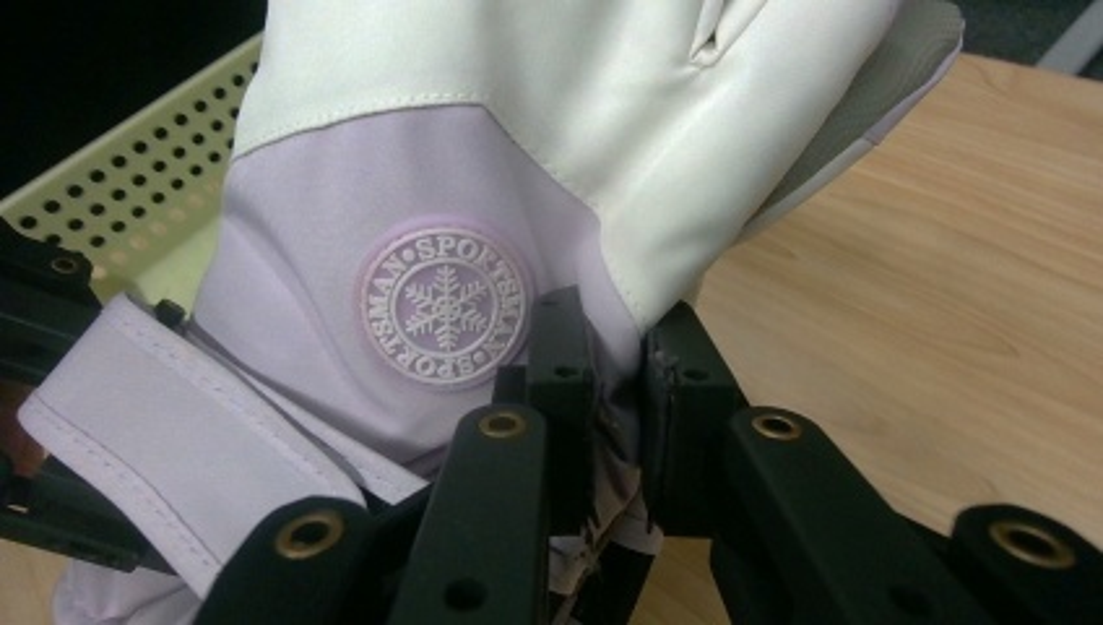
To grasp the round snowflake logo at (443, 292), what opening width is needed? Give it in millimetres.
25 millimetres
